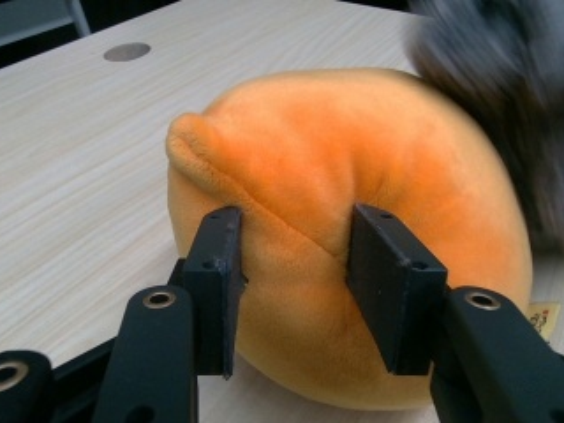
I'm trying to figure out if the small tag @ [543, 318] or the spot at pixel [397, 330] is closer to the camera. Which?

The spot at pixel [397, 330]

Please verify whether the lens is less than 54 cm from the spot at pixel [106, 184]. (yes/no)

Yes

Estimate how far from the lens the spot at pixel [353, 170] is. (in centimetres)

10.1 cm

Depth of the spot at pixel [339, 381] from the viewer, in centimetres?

10.0 cm

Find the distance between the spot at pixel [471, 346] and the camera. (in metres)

0.060 m

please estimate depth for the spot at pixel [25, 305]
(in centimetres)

18.0 cm

